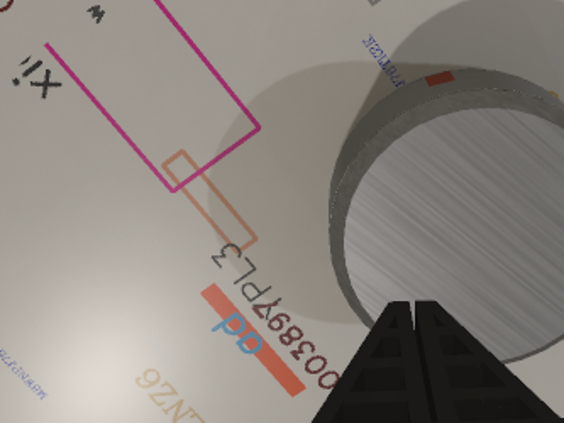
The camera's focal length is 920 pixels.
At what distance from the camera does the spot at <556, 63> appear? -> 0.269 meters
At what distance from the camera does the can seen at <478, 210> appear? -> 0.250 meters
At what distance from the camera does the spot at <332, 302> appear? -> 0.300 meters
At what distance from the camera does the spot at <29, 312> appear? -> 0.306 meters
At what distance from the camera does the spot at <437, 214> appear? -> 0.251 meters
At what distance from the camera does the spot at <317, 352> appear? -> 0.307 meters
